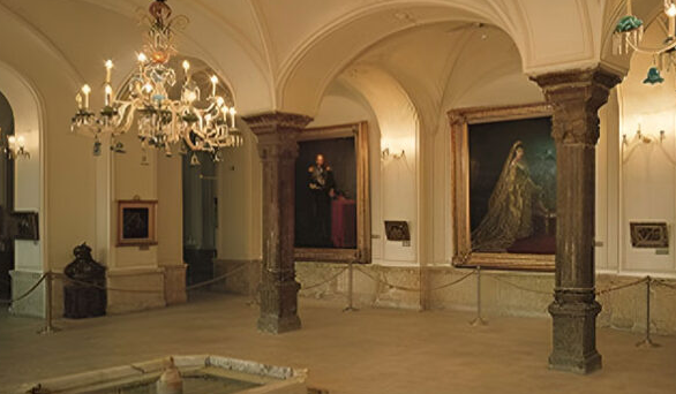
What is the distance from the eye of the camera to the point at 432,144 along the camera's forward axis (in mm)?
13017

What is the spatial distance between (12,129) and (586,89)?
47.6ft

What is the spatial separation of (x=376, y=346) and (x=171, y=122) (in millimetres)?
3977

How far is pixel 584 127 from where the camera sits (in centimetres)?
738

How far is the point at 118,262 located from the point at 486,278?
653cm

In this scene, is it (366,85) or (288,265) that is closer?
(288,265)

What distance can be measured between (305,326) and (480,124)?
449 cm

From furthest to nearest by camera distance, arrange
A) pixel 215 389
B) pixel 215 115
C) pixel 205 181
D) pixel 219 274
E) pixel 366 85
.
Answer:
pixel 205 181 → pixel 219 274 → pixel 366 85 → pixel 215 115 → pixel 215 389

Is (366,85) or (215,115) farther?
(366,85)

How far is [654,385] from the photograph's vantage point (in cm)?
693

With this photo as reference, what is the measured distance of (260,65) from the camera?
1054 centimetres

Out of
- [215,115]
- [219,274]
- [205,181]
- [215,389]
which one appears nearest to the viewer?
[215,389]

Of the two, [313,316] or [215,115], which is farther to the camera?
[313,316]

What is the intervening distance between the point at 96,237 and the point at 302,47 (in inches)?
232

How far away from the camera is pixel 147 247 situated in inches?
544

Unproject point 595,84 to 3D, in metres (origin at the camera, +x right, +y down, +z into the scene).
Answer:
(2.73, -1.19, 7.31)

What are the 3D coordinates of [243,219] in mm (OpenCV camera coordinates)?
(-2003, 468, 15978)

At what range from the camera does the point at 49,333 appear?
11356mm

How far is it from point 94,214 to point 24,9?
3882mm

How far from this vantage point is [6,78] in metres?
12.6

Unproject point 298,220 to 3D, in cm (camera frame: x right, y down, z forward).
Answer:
(-80, 48, 1525)

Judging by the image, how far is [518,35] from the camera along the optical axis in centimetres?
764

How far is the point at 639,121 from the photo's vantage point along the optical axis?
32.6ft
